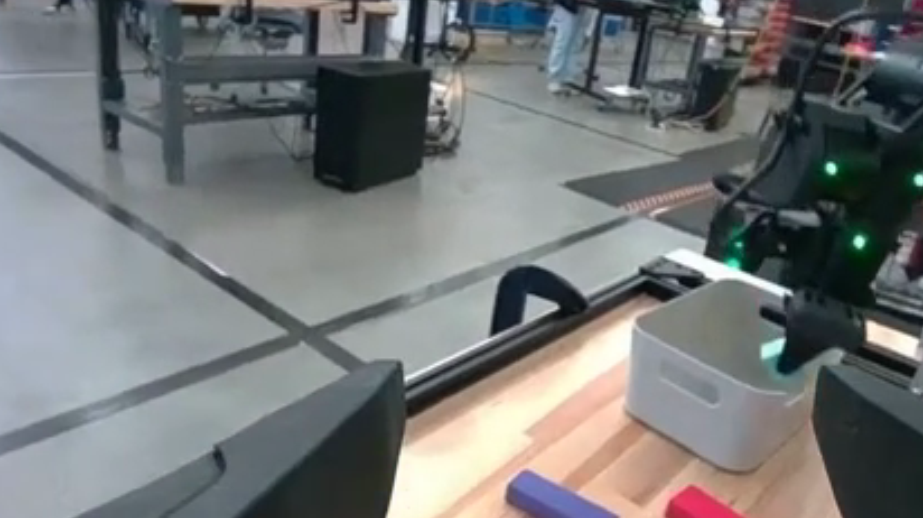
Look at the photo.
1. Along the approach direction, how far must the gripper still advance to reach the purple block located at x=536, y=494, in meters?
Approximately 0.313 m.
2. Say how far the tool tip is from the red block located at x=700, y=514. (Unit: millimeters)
Approximately 423 mm.
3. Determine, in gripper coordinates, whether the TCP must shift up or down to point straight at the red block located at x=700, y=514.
Down.
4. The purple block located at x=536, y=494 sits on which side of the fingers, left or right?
Left.
